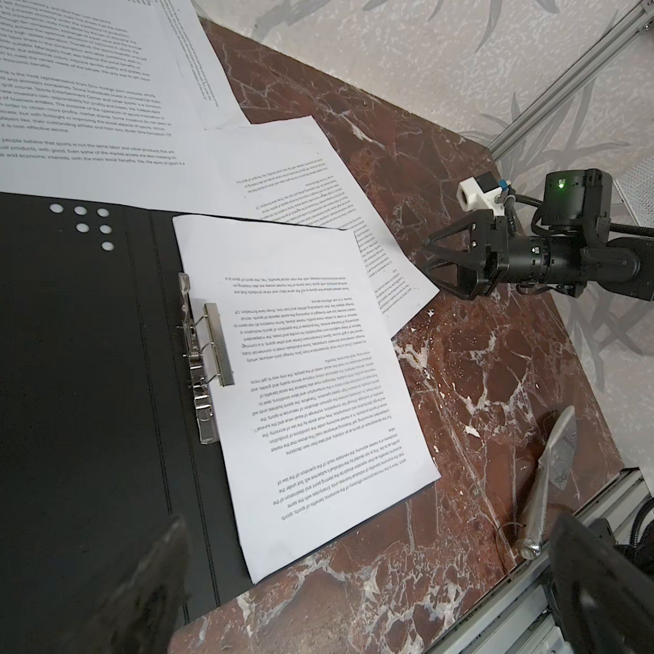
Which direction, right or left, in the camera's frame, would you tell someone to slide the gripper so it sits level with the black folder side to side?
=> left
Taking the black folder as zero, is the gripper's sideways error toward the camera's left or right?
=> right
